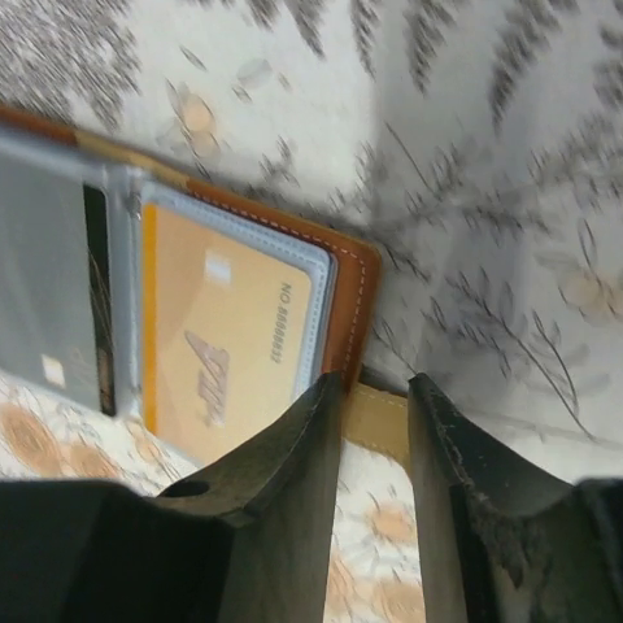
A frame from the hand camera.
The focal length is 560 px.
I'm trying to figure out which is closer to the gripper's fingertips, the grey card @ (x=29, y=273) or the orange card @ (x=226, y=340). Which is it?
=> orange card
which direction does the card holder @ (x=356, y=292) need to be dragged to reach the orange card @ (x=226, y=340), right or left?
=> left
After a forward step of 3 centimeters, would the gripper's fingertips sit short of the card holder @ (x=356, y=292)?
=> nope
